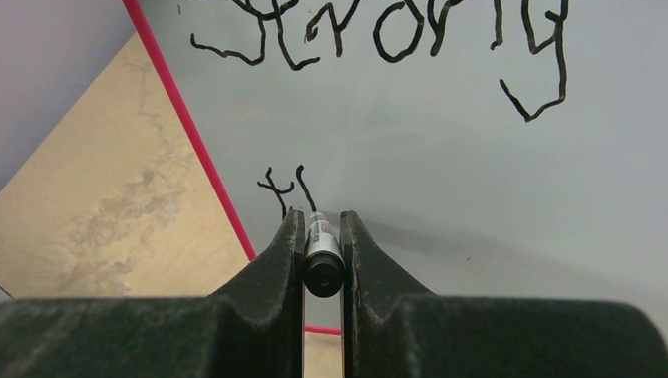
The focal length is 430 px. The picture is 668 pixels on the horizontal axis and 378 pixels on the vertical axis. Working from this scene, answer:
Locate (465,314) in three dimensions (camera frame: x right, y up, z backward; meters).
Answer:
(0.010, -0.010, -0.035)

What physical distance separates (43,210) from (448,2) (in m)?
0.488

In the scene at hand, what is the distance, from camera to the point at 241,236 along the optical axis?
0.261m

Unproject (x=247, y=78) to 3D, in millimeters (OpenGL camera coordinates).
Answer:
(-37, 48, -185)

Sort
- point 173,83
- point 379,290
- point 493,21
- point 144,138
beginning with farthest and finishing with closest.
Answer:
point 144,138, point 173,83, point 493,21, point 379,290

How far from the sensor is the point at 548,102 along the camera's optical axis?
0.534 ft

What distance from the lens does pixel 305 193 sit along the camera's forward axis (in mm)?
225

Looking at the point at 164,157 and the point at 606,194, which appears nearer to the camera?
the point at 606,194

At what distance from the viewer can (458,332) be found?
0.113 feet

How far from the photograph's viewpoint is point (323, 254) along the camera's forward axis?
114 millimetres

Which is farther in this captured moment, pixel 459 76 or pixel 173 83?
pixel 173 83

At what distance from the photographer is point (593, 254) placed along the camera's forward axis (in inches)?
8.25

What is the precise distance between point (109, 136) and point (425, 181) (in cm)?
42.0

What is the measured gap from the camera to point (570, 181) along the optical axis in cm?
18.4

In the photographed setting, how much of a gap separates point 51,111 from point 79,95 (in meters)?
0.041

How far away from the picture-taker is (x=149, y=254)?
0.405m

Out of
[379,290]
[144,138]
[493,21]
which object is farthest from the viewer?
[144,138]

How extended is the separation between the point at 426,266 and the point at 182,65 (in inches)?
6.40

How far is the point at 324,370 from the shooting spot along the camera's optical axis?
0.321 meters

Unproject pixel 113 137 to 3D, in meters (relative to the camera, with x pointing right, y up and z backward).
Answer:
(-0.253, 0.059, -0.489)

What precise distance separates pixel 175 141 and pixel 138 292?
0.527 feet

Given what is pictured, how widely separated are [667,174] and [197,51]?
0.648 feet

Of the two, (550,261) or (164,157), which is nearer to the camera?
(550,261)
